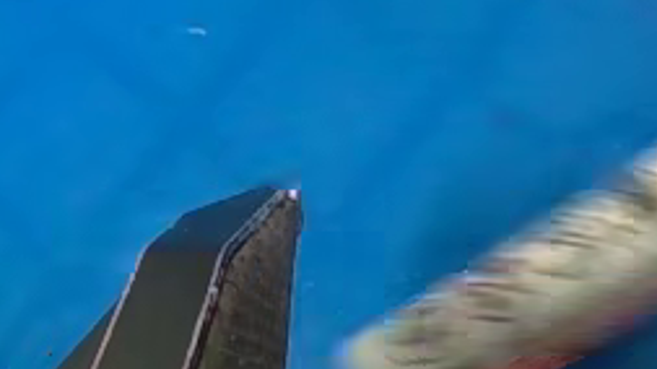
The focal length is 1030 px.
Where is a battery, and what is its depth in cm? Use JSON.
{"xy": [551, 281], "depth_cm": 11.3}
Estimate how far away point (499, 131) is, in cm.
13.6
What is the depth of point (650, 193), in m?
0.12
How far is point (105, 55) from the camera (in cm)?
15.2
